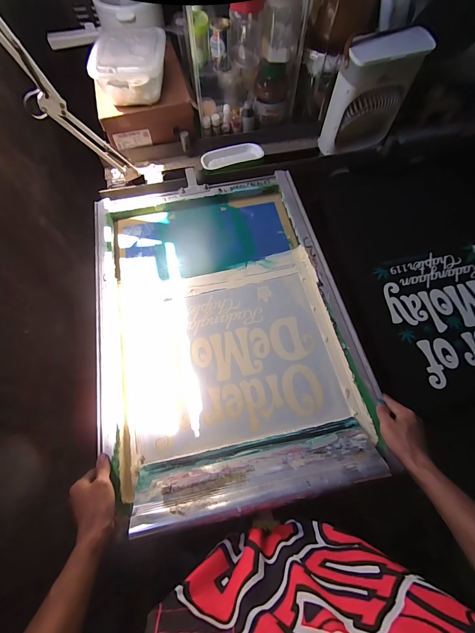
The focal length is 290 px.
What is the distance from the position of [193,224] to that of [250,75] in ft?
1.74

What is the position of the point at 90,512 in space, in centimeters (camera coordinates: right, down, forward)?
(-21.8, 29.3, 43.3)

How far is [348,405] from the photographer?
56.9cm

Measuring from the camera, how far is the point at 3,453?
2.133 ft

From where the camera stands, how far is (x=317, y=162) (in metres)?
0.88

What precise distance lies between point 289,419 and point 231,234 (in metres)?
0.48

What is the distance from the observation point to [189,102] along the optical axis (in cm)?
80.0

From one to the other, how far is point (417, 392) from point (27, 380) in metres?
0.95

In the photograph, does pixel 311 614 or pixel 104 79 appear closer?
pixel 311 614

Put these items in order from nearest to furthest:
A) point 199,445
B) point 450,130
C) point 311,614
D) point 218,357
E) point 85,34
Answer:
point 311,614 → point 199,445 → point 218,357 → point 450,130 → point 85,34

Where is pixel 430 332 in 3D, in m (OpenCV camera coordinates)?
(0.418, 0.035, 0.629)

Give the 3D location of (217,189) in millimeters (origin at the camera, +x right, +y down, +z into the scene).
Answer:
(-56, -350, 801)

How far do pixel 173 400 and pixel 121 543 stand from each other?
9.14 inches

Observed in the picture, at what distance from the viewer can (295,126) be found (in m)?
0.92

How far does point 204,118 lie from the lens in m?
0.84

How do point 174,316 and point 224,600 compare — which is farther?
point 174,316

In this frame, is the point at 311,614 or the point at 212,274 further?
the point at 212,274

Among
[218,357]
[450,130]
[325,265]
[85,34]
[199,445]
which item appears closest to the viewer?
[199,445]

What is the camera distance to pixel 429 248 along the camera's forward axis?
0.72 m

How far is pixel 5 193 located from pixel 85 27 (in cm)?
63.2

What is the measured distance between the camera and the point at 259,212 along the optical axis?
0.80 metres

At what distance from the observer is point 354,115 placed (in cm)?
78.8

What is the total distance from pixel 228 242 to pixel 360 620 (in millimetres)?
688
